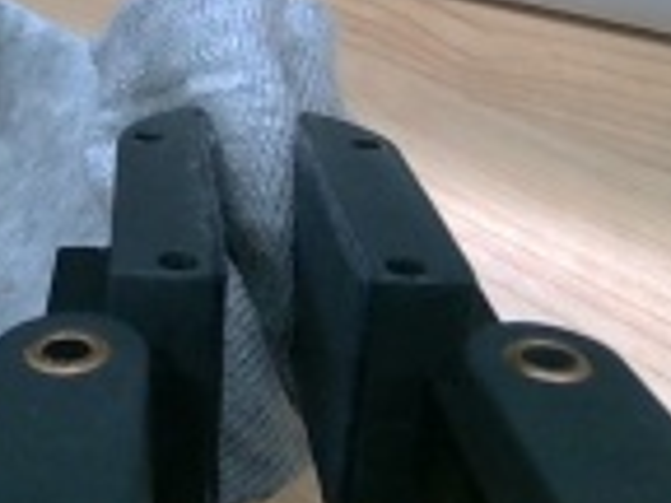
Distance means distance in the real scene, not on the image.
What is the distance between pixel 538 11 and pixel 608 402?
0.153 m

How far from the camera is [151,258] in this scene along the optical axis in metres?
0.076

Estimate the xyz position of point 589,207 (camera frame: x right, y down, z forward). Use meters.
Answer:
(0.042, -0.008, 0.182)

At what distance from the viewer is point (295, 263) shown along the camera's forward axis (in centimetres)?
9.7

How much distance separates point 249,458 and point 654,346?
0.089m

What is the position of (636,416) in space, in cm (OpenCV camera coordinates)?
(1.8, 1.0, 6.9)

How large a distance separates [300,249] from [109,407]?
3.6 cm

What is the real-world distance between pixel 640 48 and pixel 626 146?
0.98 inches

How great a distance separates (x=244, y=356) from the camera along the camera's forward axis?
9.8 centimetres

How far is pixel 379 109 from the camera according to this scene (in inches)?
7.82

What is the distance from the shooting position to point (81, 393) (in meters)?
0.064

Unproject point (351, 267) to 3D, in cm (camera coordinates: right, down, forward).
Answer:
(0.1, 0.1, 8.0)

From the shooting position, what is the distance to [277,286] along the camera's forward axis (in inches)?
3.91

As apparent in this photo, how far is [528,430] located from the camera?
67 millimetres

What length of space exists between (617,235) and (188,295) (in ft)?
0.389

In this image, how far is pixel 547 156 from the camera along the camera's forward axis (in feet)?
0.621

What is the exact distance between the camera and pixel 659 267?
6.88 inches
